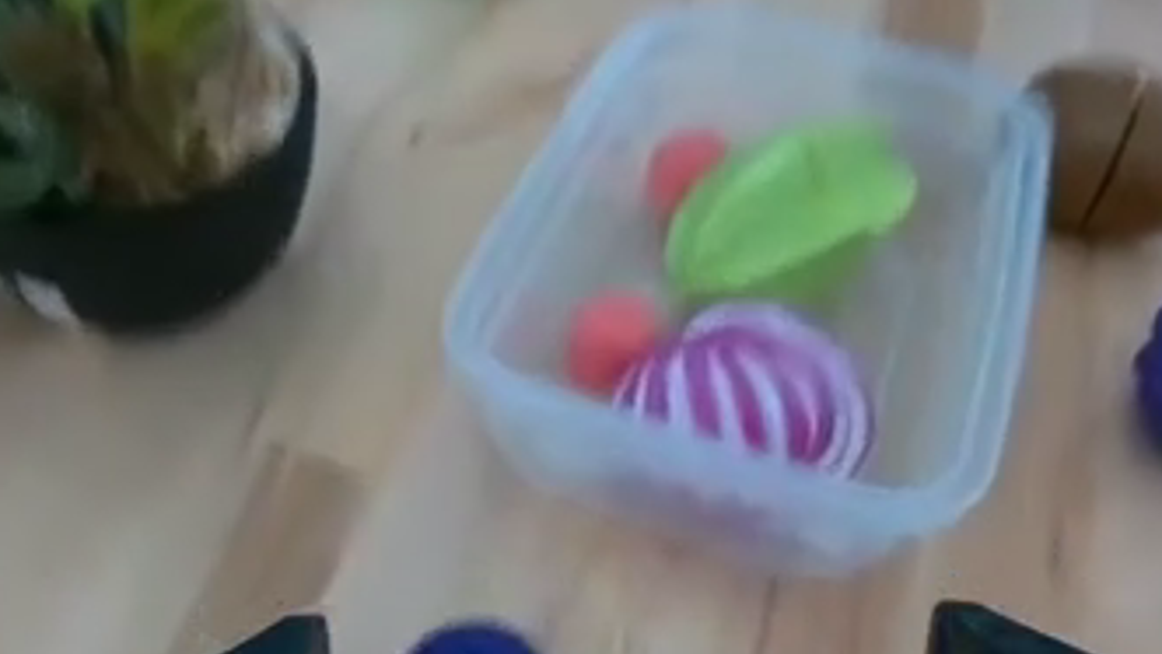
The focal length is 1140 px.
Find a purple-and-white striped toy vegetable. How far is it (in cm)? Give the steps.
Position in the image: (747, 379)
Edge pixels: (659, 344), (871, 417)
Apparent size = sqrt((871 - 659)^2 + (417 - 344)^2) = 224 px
True size ≈ 5.3 cm
Depth = focal length * true size / apparent size = 1140 * 5.3 / 224 = 27.0 cm
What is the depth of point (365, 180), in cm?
36.2
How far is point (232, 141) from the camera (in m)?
0.277
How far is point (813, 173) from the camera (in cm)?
30.7
